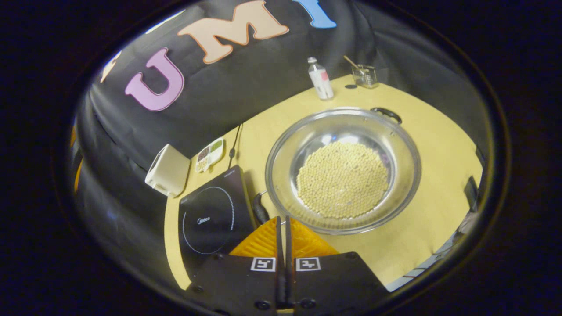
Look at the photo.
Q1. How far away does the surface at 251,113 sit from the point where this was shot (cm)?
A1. Approx. 59.3 cm

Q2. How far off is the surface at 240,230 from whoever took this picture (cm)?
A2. Approx. 22.3 cm

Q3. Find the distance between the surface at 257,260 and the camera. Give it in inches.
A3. Approx. 2.5 in

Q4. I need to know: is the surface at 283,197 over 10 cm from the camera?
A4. Yep

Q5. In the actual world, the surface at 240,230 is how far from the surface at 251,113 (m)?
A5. Approx. 0.540 m

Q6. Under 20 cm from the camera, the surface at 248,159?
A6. Nope

